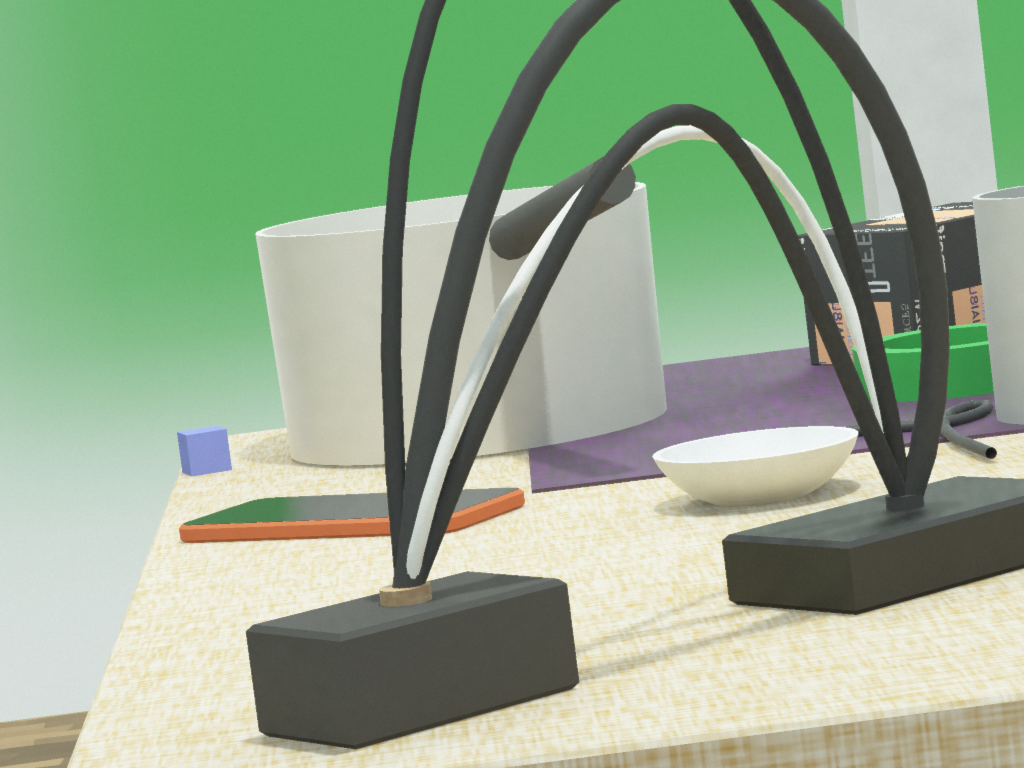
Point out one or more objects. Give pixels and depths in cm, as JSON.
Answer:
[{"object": "cube", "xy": [204, 451], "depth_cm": 193.3}, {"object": "bowl", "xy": [758, 478], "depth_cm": 157.9}]

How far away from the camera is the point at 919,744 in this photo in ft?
3.800

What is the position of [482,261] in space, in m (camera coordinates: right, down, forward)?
(-0.014, -0.059, 1.847)

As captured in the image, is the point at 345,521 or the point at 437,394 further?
the point at 345,521

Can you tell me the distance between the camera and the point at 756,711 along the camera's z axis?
3.873ft

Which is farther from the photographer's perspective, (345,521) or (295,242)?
(295,242)

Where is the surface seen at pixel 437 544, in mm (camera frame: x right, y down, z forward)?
(-24, 52, 1239)

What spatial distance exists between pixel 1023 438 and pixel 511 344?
0.511 meters

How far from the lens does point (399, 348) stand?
124.5cm

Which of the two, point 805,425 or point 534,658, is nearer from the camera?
point 534,658

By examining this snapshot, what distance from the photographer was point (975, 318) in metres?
2.038

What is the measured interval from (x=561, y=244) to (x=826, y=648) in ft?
0.529

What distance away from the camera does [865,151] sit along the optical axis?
339.3 cm

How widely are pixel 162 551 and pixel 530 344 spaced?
10.10 inches

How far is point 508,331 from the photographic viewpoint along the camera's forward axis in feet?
4.087

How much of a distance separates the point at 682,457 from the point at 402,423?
1.354 feet

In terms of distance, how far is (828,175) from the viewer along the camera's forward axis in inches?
53.13

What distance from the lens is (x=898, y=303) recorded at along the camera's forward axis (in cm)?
200.8
